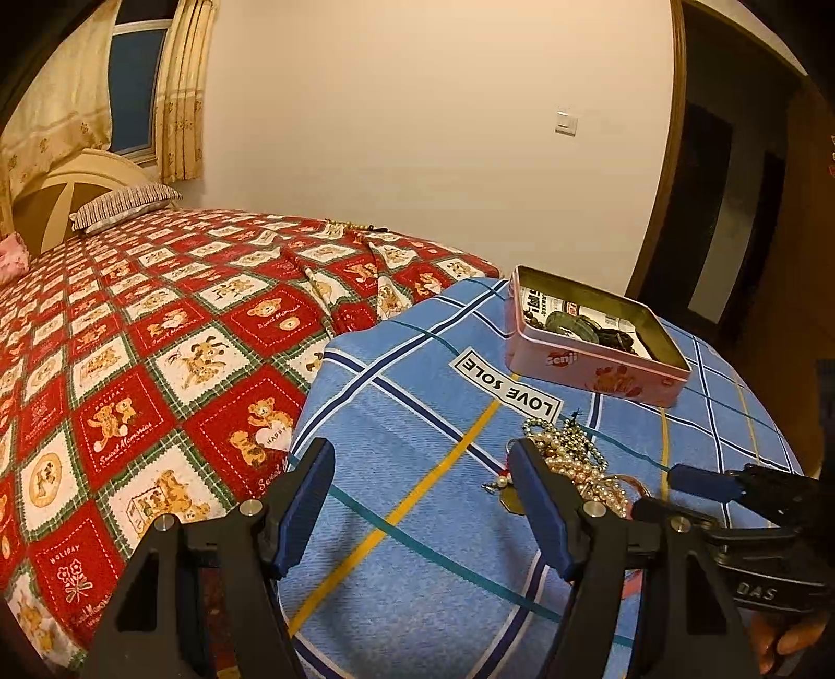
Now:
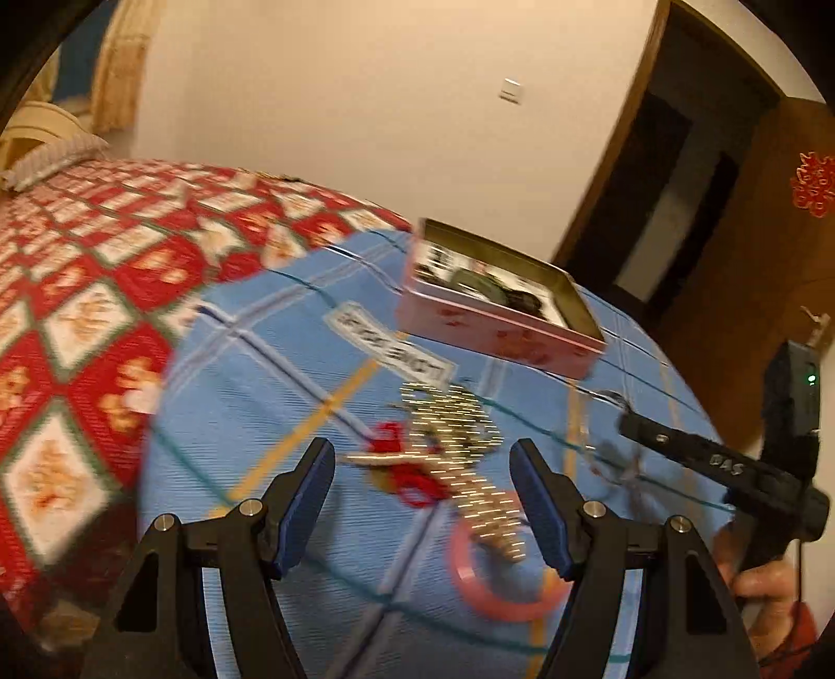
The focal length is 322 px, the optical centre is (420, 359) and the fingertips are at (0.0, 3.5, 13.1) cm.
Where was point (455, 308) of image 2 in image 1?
[560, 350]
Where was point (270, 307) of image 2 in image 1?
[398, 355]
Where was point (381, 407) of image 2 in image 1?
[509, 441]
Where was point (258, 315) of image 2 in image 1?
[389, 361]
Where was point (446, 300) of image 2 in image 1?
[552, 343]
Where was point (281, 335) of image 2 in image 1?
[412, 380]
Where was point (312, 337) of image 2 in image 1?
[441, 381]
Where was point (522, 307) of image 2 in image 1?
[614, 344]
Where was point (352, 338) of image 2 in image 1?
[475, 381]
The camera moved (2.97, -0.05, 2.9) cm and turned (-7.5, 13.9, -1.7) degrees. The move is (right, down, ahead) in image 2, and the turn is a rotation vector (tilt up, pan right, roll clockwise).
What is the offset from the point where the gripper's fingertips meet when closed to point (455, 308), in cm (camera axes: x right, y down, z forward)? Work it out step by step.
In image 1: (560, 350)
Lens distortion: too large to triangulate
Depth by eye ≈ 24.3 cm
Right of the camera = (x - centre x) * depth / focal length = (455 - 420) * 24.3 / 322 = 2.6 cm
Down from the camera = (y - centre y) * depth / focal length = (308 - 359) * 24.3 / 322 = -3.8 cm
From the fingertips = (right, down, depth) - fingertips = (2.6, -3.8, 24.3) - (0.0, 3.5, 13.1) = (2.6, -7.3, 11.2) cm
Between the fingers? no
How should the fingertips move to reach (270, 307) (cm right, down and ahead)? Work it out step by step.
In image 1: (398, 355)
Lens distortion: too large to triangulate
Depth by eye ≈ 20.0 cm
Right of the camera ≈ -10.2 cm
Down from the camera ≈ -3.5 cm
From the fingertips = (right, down, depth) - fingertips = (-10.2, -3.5, 20.0) - (0.0, 3.5, 13.1) = (-10.2, -7.0, 6.9) cm
Between the fingers? no
